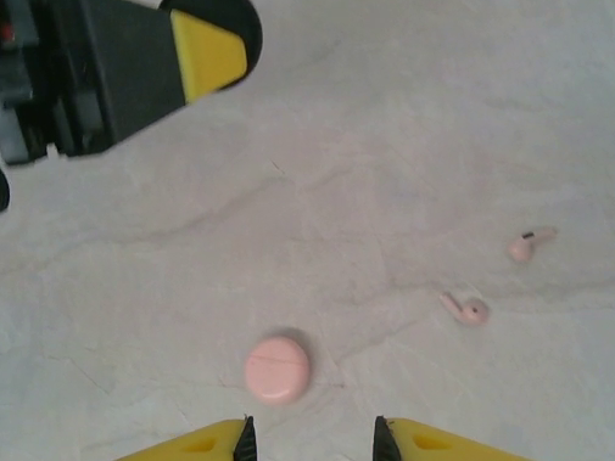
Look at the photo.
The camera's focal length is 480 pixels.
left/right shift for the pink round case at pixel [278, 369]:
2.2 centimeters left
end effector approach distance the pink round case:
20.3 centimeters
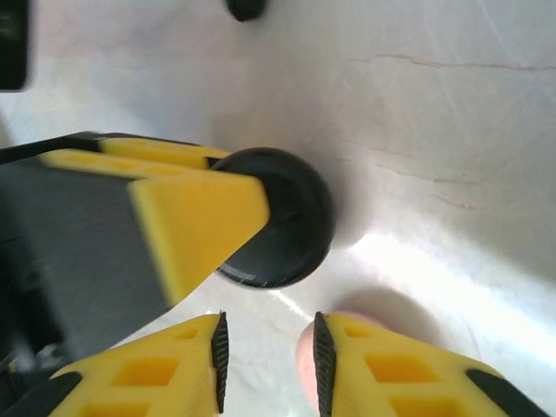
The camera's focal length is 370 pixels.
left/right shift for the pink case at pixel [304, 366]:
1.4 centimeters right
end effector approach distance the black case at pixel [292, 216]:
3.4 centimeters
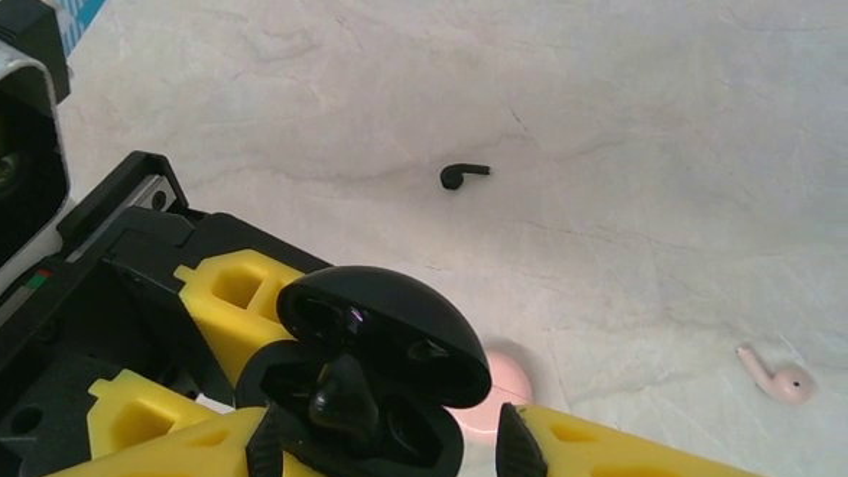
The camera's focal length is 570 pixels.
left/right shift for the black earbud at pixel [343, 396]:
0.9 centimeters left
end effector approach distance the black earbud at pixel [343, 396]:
1.7 centimeters
